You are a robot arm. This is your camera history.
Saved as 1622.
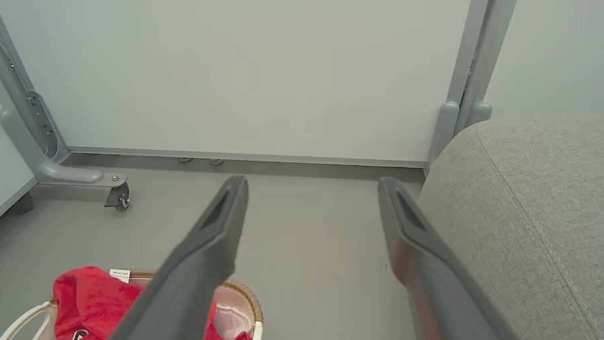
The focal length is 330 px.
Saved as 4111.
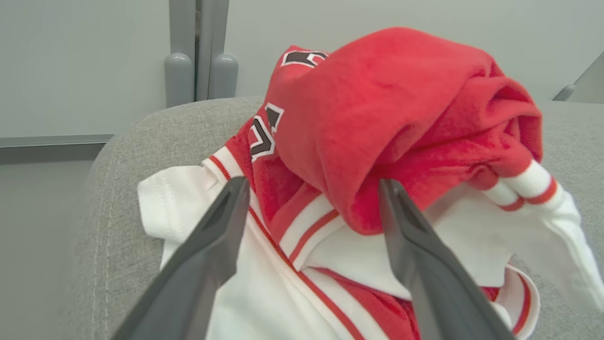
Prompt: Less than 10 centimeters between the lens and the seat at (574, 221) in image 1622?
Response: no

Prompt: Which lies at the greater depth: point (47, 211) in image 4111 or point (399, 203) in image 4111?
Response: point (47, 211) in image 4111

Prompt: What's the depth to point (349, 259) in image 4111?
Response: 15.6 centimeters

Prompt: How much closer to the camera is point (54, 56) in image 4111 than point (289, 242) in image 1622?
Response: 26.4 centimeters

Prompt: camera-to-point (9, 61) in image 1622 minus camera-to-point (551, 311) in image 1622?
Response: 46.0 centimeters

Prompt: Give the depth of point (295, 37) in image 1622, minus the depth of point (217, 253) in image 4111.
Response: 56.4 centimeters

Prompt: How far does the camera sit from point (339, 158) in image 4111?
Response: 10.8 centimeters

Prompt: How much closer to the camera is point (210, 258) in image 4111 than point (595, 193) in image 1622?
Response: 21.2 centimeters

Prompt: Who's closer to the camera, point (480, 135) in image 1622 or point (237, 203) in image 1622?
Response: point (237, 203) in image 1622

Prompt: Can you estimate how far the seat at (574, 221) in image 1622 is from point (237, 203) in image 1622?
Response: 31.3 centimeters

